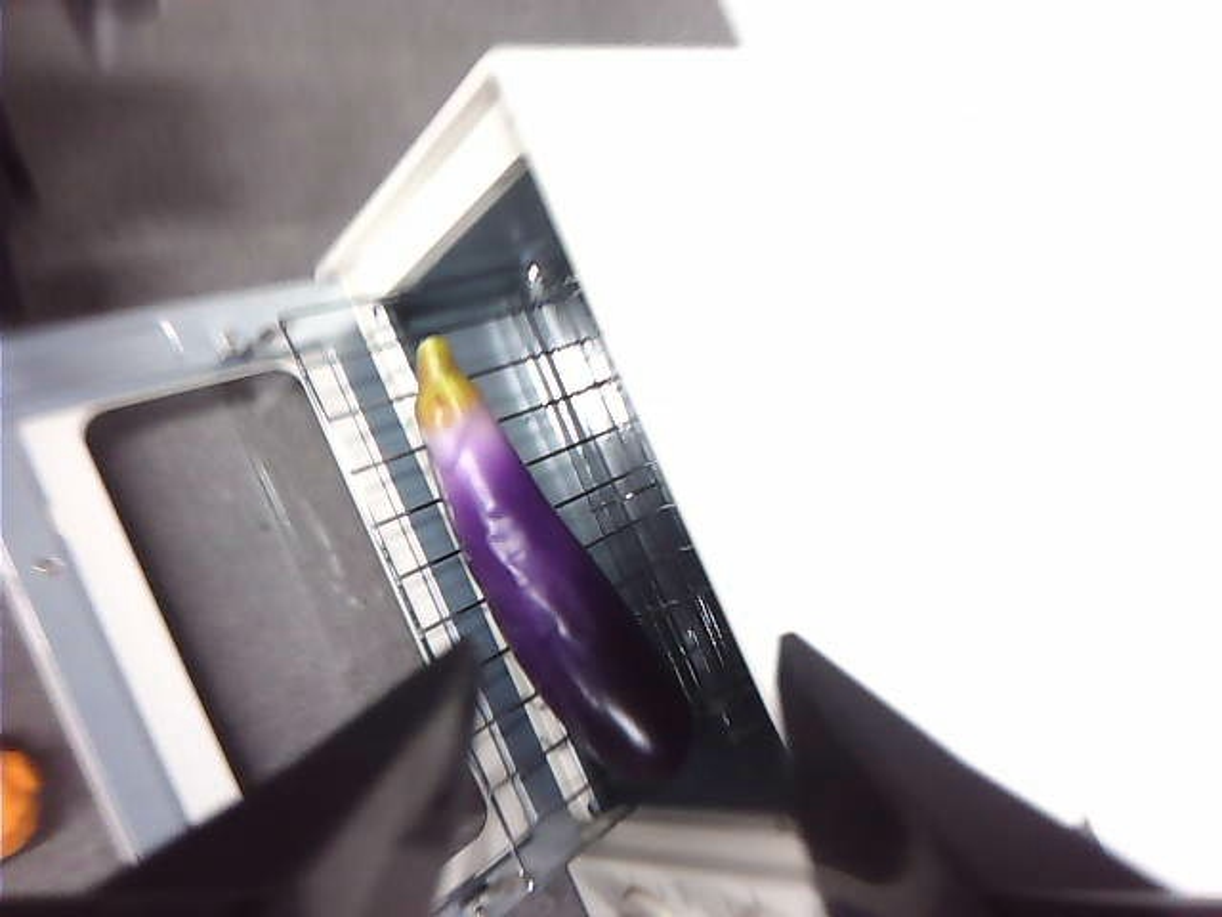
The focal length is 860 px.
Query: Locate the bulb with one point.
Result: I can't see the bulb here.
